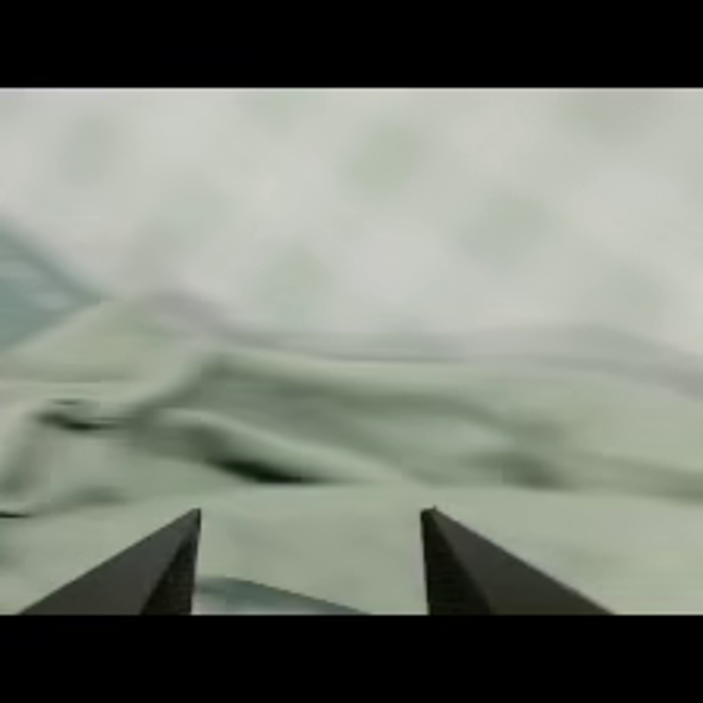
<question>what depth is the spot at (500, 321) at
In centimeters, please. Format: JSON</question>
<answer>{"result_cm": 36.5}</answer>
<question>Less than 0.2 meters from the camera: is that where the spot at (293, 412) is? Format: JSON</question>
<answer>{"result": false}</answer>
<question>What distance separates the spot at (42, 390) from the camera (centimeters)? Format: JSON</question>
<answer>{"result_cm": 41.4}</answer>
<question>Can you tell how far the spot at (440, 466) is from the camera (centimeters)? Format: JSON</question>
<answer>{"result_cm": 37.6}</answer>
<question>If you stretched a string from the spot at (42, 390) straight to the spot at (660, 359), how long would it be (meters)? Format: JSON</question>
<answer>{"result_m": 0.331}</answer>
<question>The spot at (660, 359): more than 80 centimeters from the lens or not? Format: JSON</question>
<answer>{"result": false}</answer>
